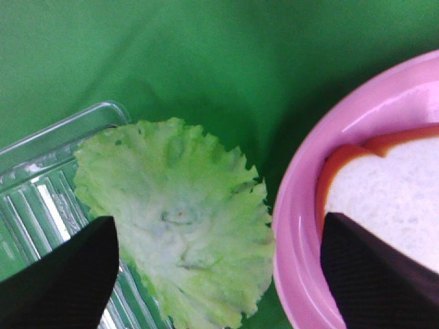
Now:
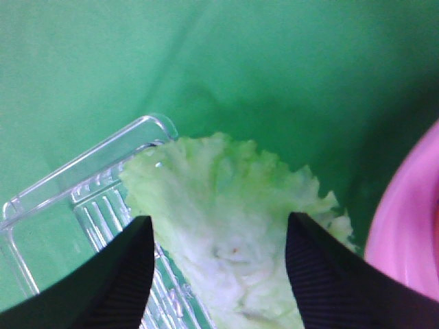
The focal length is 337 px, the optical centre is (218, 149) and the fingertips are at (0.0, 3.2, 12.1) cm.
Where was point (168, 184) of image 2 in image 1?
[125, 160]
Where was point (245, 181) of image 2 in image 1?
[192, 157]
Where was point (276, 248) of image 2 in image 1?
[213, 210]
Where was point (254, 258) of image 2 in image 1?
[195, 219]
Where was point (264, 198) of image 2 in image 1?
[206, 171]
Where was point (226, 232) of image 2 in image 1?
[173, 199]
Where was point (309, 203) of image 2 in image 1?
[238, 174]
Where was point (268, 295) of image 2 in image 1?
[204, 248]
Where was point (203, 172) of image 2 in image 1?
[158, 149]
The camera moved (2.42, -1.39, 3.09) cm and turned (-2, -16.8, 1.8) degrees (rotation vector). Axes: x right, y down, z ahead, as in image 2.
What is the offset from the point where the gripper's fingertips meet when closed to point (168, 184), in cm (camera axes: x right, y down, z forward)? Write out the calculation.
In image 1: (125, 160)
Lens distortion: small
Without the rotation = (125, 160) rotated by (2, 16.8, -1.8) degrees = (226, 149)
Shift in x = 226 - 168 = 58 px
Pixels from centre = 226 - 218 = 8 px
Depth = (focal length · move right - pixels from centre · move ahead) / shift = (337 · 2.42 - 8 · 3.09) / 58 = (815.54 - 24.72) / 58 = 790.82 / 58 = 13.6 cm
Right of the camera = (x - centre x) · depth / focal length = (168 - 218) · 13.6 / 337 = -2.0 cm
Down from the camera = (y - centre y) · depth / focal length = (184 - 149) · 13.6 / 337 = 1.4 cm
From the fingertips = (right, down, depth) - fingertips = (-2.0, 1.4, 13.6) - (0.0, 3.2, 12.1) = (-2.0, -1.8, 1.5) cm
Would the fingertips close on that exact spot? no
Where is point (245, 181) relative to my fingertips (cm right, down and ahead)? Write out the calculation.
In image 1: (192, 157)
Lens distortion: small
Without the rotation = (192, 157) rotated by (2, 16.8, -1.8) degrees = (292, 144)
Shift in x = 292 - 245 = 47 px
Pixels from centre = 292 - 218 = 74 px
Depth = (focal length · move right - pixels from centre · move ahead) / shift = (337 · 2.42 - 74 · 3.09) / 47 = (815.54 - 228.66) / 47 = 586.88 / 47 = 12.5 cm
Right of the camera = (x - centre x) · depth / focal length = (245 - 218) · 12.5 / 337 = 1.0 cm
Down from the camera = (y - centre y) · depth / focal length = (181 - 149) · 12.5 / 337 = 1.2 cm
From the fingertips = (right, down, depth) - fingertips = (1.0, 1.2, 12.5) - (0.0, 3.2, 12.1) = (1.0, -2.0, 0.4) cm
Would the fingertips close on that exact spot? maybe
